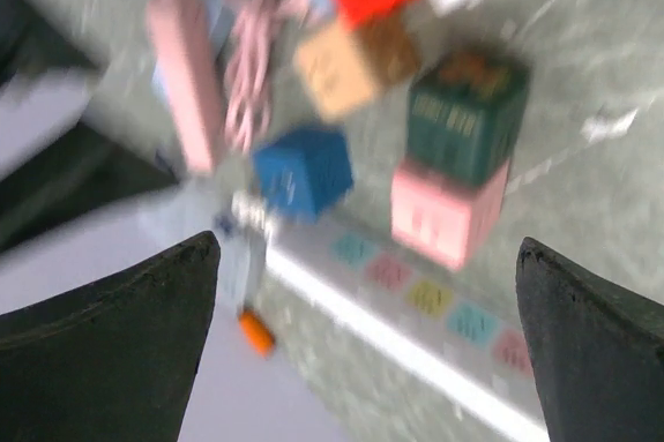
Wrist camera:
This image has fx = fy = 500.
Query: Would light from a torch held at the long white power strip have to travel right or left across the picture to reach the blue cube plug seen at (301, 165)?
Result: left
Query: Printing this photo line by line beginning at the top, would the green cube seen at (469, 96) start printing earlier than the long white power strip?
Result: yes
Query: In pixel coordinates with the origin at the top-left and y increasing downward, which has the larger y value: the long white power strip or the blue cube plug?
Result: the long white power strip
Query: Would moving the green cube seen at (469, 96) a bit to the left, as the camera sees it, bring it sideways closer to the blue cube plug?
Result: yes
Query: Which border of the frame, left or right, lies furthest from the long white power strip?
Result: left
